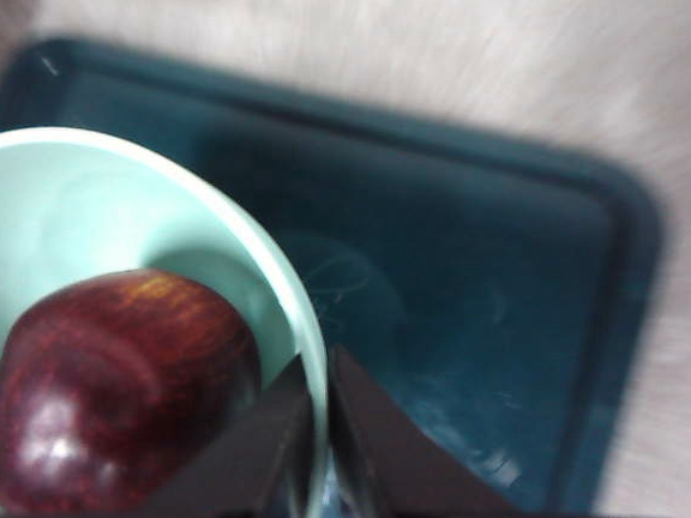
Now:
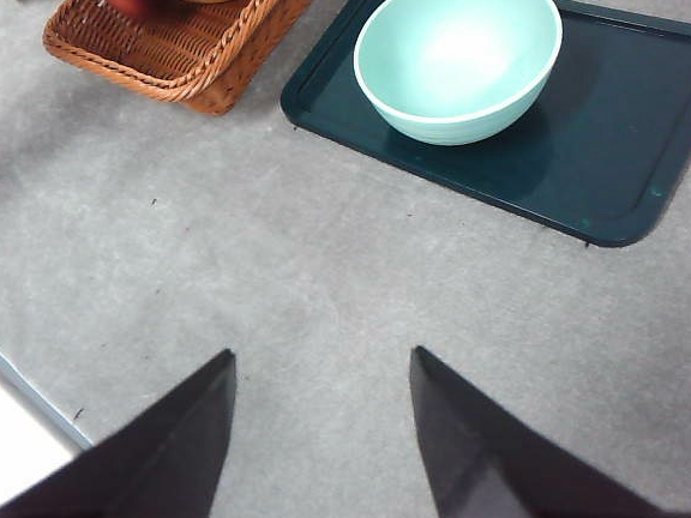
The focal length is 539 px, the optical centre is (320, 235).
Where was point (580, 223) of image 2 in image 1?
out of view
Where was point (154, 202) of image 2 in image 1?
out of view
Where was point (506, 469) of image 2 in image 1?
on the gripper
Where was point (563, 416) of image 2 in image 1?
out of view
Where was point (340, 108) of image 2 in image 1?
hidden
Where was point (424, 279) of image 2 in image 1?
out of view
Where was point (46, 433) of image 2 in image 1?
out of view
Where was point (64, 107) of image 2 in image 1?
out of view
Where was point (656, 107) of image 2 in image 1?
[541, 341]
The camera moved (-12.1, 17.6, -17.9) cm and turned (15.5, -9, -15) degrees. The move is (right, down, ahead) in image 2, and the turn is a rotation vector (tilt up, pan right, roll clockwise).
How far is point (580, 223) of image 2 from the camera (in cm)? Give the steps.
Same point in image 1: out of view, so can't triangulate
Estimated depth ≈ 30.5 cm
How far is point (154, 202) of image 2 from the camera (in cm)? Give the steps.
Same point in image 1: out of view, so can't triangulate
Estimated depth ≈ 41.6 cm
